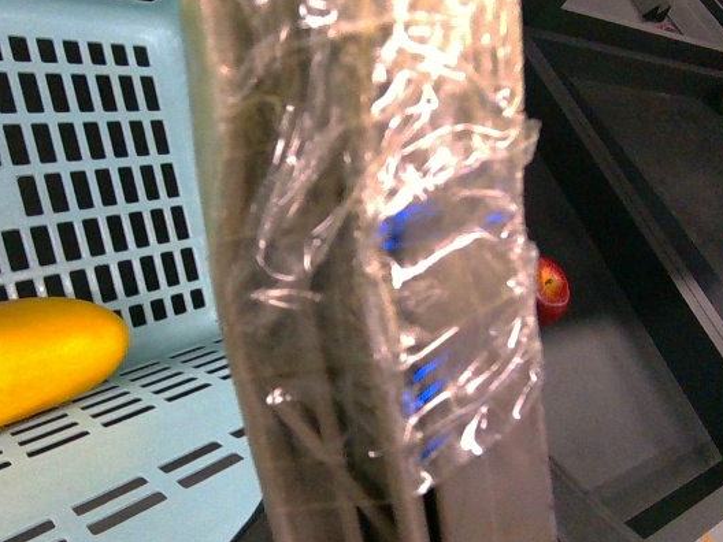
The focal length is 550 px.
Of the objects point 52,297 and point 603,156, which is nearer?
point 52,297

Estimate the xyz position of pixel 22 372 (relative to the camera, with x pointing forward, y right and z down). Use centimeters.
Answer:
(23.5, -15.0, 4.5)

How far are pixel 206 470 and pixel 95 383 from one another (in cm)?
9.4

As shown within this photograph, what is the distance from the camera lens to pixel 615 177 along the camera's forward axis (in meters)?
0.90

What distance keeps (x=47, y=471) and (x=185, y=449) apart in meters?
0.05

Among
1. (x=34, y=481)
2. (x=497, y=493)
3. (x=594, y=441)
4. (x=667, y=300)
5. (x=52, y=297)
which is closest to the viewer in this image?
(x=497, y=493)

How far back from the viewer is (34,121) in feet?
0.94

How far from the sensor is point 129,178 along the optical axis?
1.035 ft

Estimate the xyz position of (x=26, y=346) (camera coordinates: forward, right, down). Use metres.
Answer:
(0.237, -0.149, 0.034)

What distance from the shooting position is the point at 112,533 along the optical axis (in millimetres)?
177

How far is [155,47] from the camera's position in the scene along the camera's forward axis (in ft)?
1.05

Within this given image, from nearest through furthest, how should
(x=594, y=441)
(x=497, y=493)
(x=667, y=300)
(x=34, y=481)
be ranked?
(x=497, y=493), (x=34, y=481), (x=594, y=441), (x=667, y=300)

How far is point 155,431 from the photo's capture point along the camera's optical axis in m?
0.23

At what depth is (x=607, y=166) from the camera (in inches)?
35.81

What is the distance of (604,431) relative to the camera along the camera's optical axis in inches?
25.32

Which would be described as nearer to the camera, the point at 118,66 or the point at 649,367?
the point at 118,66

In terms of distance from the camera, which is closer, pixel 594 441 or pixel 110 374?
pixel 110 374

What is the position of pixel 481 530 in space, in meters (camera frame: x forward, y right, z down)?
(0.065, 0.015, 0.031)

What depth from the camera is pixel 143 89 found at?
0.32m

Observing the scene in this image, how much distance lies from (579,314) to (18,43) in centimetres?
68.9

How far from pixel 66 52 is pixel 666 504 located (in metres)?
0.71

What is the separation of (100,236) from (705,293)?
2.993ft

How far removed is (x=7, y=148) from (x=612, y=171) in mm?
875
